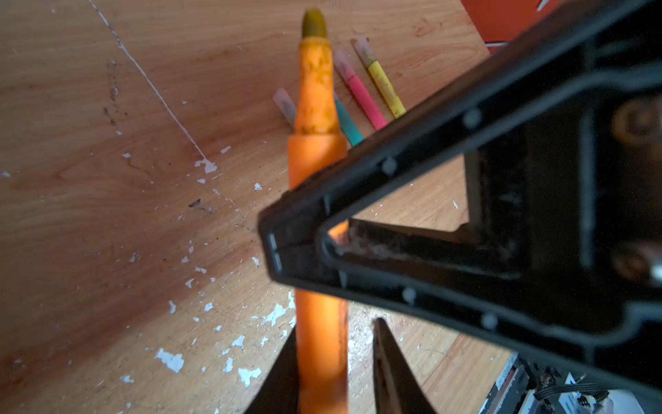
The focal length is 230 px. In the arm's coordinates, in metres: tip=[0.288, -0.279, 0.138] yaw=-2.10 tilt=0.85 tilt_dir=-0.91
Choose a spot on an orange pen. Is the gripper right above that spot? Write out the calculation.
Orange pen: at (318, 143)
Going straight down, the gripper lands at: (278, 305)
Error right in the picture ≈ -0.026 m, ignoring height (the point only appears right of the landing spot because of the viewpoint)
Error up in the picture ≈ 0.050 m
Picture right, in the arm's axes = (cos(yaw), sin(yaw)) = (cos(-2.10), sin(-2.10)) = (-0.505, -0.863)
Picture up, in the arm's axes = (-sin(yaw), cos(yaw)) = (0.863, -0.505)
Move = error right * picture right + error up * picture up = -0.026 * (-0.505, -0.863) + 0.050 * (0.863, -0.505) = (0.056, -0.003) m
New position = tip + move = (0.288, -0.279) + (0.056, -0.003) = (0.344, -0.282) m
Distance to move = sqrt(0.056^2 + (-0.003)^2) = 0.056 m
Lined up (within 0.02 m)? 0.056 >= 0.02, so no
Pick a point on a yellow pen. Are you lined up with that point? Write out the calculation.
Yellow pen: at (366, 55)
Going straight down, the gripper lands at: (278, 305)
Error right in the picture ≈ 0.091 m
Error up in the picture ≈ 0.282 m
Picture right, in the arm's axes = (cos(yaw), sin(yaw)) = (cos(-2.10), sin(-2.10)) = (-0.505, -0.863)
Picture up, in the arm's axes = (-sin(yaw), cos(yaw)) = (0.863, -0.505)
Move = error right * picture right + error up * picture up = 0.091 * (-0.505, -0.863) + 0.282 * (0.863, -0.505) = (0.197, -0.221) m
New position = tip + move = (0.288, -0.279) + (0.197, -0.221) = (0.485, -0.500) m
Distance to move = sqrt(0.197^2 + (-0.221)^2) = 0.296 m
Lined up (within 0.02 m)? 0.296 >= 0.02, so no
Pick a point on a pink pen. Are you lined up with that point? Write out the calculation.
Pink pen: at (348, 74)
Going straight down, the gripper lands at: (278, 305)
Error right in the picture ≈ 0.063 m
Error up in the picture ≈ 0.243 m
Picture right, in the arm's axes = (cos(yaw), sin(yaw)) = (cos(-2.10), sin(-2.10)) = (-0.505, -0.863)
Picture up, in the arm's axes = (-sin(yaw), cos(yaw)) = (0.863, -0.505)
Move = error right * picture right + error up * picture up = 0.063 * (-0.505, -0.863) + 0.243 * (0.863, -0.505) = (0.178, -0.177) m
New position = tip + move = (0.288, -0.279) + (0.178, -0.177) = (0.466, -0.456) m
Distance to move = sqrt(0.178^2 + (-0.177)^2) = 0.251 m
Lined up (within 0.02 m)? 0.251 >= 0.02, so no
